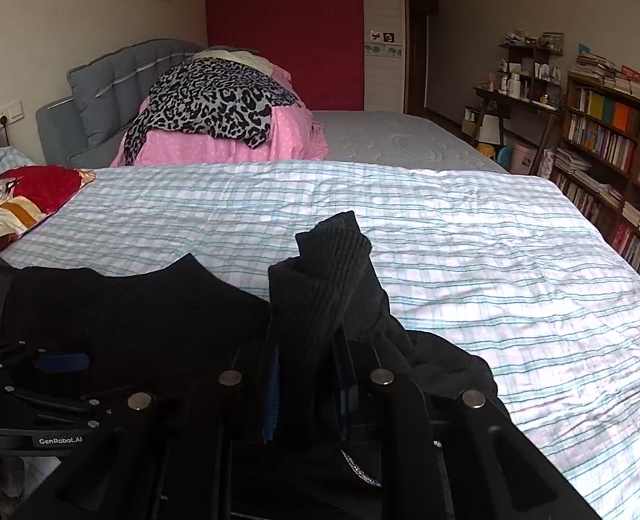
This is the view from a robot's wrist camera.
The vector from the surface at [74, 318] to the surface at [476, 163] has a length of 165 centimeters.
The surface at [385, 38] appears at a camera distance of 289 centimeters.
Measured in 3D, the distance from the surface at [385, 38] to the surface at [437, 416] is 405 centimeters.
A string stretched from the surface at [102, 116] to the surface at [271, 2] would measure 262 centimeters.
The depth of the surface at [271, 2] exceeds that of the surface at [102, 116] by 134 centimeters.
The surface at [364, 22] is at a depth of 268 centimeters.
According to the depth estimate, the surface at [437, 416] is 7 centimeters from the camera.
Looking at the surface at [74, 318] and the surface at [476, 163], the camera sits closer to the surface at [74, 318].
